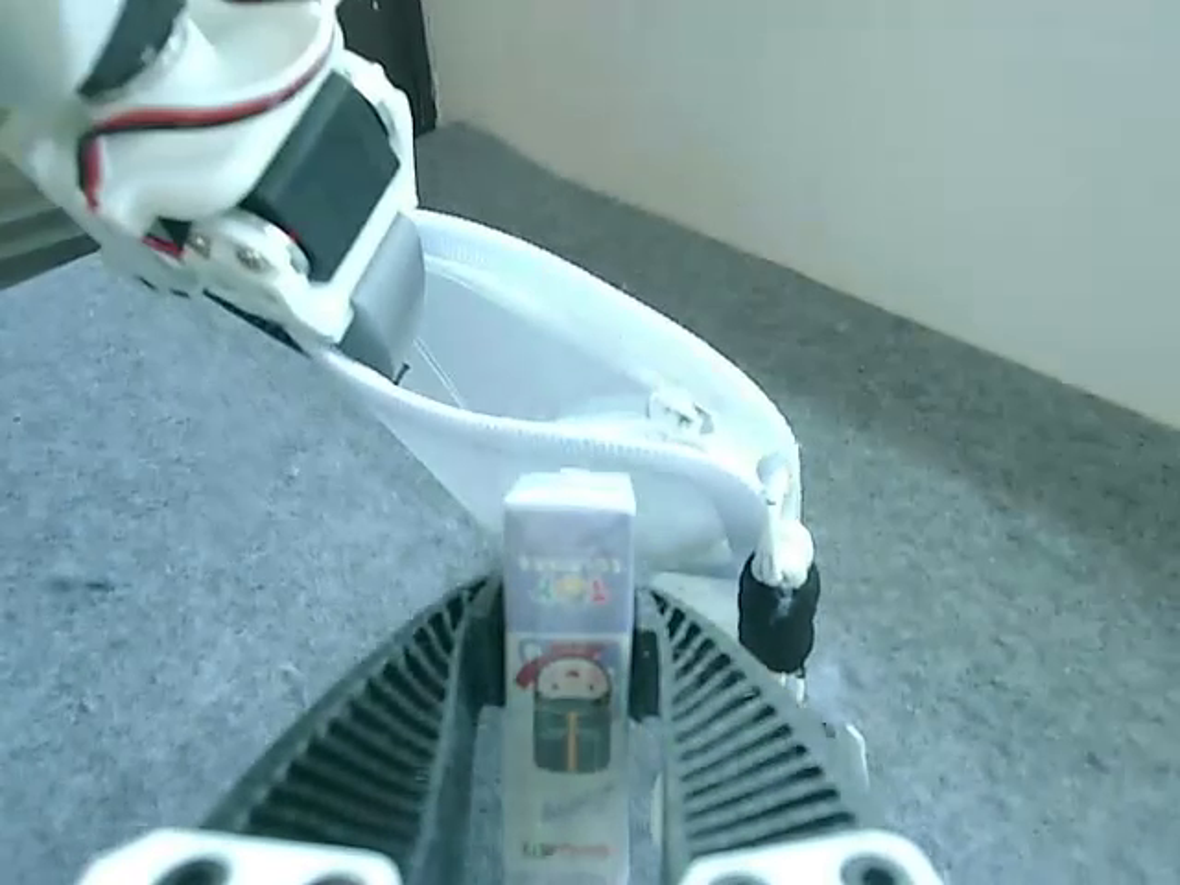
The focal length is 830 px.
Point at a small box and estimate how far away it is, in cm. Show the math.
Pixel: (566, 802)
Opposite edges: (507, 677), (627, 677)
Size in the image = 627 - 507 = 120 px
Real size: about 1.7 cm
Depth = focal length * real size / size in the image = 830 * 1.7 / 120 = 11.8 cm
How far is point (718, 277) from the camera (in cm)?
54.0
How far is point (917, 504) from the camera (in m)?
0.390
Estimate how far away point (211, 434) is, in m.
0.436
